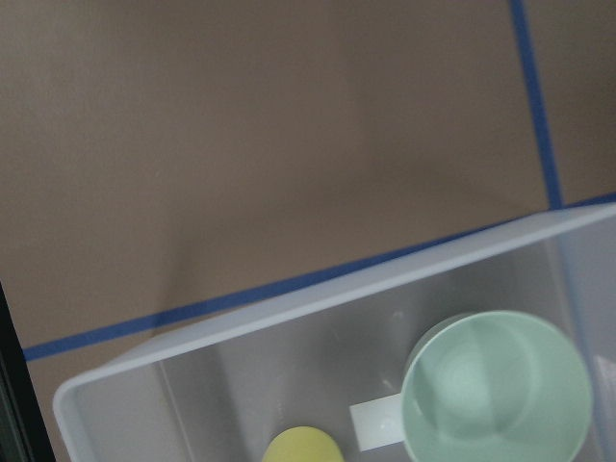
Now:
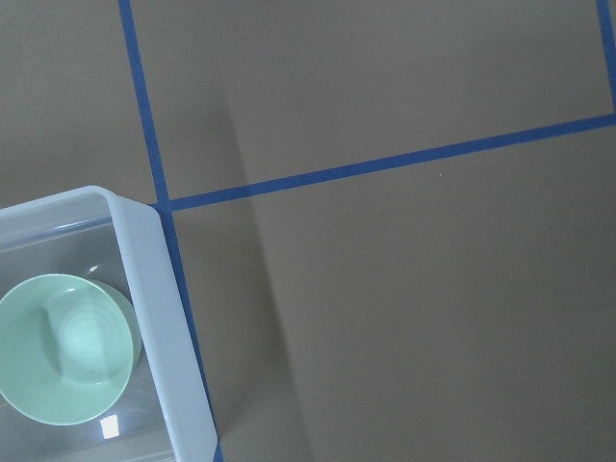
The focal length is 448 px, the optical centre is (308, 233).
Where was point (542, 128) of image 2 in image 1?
out of view
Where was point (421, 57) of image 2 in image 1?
out of view
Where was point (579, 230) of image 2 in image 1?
out of view
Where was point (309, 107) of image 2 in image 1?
out of view
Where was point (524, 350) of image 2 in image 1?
out of view
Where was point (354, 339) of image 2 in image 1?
out of view
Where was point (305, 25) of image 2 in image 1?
out of view
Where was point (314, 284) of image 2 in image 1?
out of view
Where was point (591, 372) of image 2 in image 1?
out of view
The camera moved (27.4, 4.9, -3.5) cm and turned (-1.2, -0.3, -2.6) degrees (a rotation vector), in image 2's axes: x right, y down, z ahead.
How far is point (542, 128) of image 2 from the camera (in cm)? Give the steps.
Same point in image 1: out of view, so can't triangulate
Depth by eye ~ 37.9 cm
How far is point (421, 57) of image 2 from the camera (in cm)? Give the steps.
Same point in image 1: out of view, so can't triangulate
Depth by eye ~ 38.0 cm
